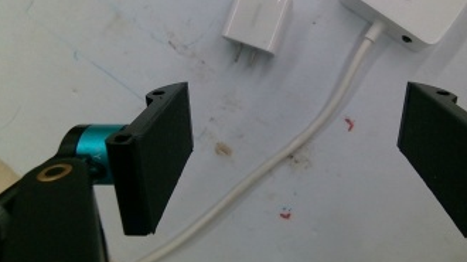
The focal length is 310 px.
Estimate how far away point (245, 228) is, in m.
0.27
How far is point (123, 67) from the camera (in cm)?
28.5
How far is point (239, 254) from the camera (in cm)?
26.9
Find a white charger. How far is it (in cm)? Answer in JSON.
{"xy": [261, 9], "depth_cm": 25.1}
